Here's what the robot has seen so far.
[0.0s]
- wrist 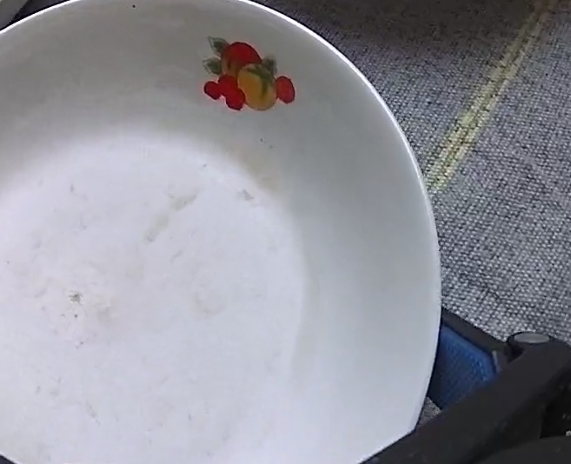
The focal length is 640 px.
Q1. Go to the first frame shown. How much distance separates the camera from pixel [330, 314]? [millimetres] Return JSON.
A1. {"result_mm": 156}

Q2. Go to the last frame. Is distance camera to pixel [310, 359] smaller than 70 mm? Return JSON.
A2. {"result": false}

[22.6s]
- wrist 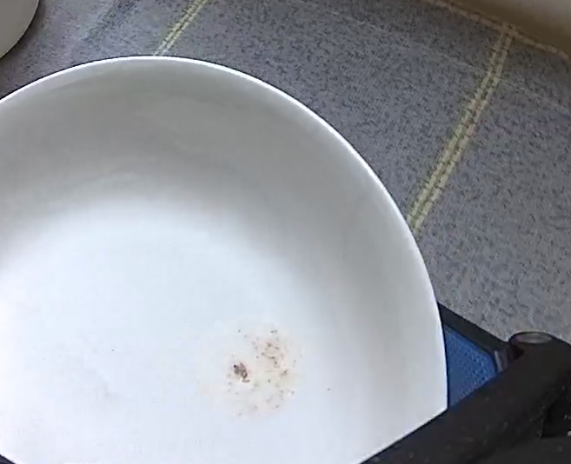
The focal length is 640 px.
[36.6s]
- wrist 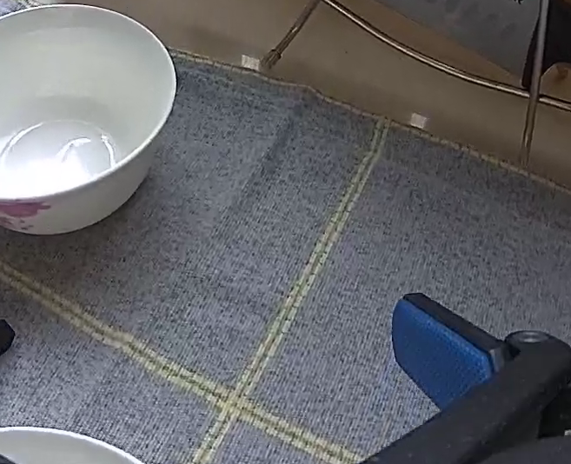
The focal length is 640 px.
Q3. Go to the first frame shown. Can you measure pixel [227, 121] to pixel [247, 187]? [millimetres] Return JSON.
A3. {"result_mm": 21}

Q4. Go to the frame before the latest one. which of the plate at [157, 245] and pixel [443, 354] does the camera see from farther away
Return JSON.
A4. {"result": "plate at [157, 245]"}

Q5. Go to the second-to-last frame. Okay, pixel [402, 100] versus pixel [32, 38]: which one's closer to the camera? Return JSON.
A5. {"result": "pixel [402, 100]"}

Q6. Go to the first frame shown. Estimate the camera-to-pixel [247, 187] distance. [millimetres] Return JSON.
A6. {"result_mm": 178}

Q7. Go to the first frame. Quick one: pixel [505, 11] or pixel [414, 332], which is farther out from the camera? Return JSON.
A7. {"result": "pixel [505, 11]"}

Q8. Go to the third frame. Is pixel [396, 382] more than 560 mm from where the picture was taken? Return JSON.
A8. {"result": false}

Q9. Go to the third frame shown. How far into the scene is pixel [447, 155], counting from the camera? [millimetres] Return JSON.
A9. {"result_mm": 313}

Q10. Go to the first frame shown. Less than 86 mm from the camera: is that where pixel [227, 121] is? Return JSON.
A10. {"result": false}

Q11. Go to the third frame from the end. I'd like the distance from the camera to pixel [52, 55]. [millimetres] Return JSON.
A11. {"result_mm": 185}

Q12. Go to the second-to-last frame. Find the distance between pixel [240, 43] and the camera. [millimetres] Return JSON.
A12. {"result_mm": 290}

